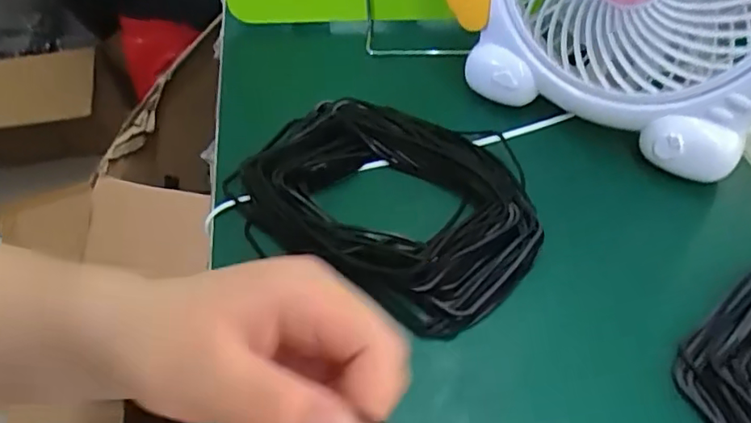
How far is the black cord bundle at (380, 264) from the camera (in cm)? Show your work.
Edges: (264, 146), (524, 276)
Actual size ~ 20.7 cm
Size in the image = sqrt((524 - 264)**2 + (276 - 146)**2) = 291 px
Focal length ~ 570 px
Distance = focal length * actual size / size in the image = 570 * 20.7 / 291 = 40.5 cm
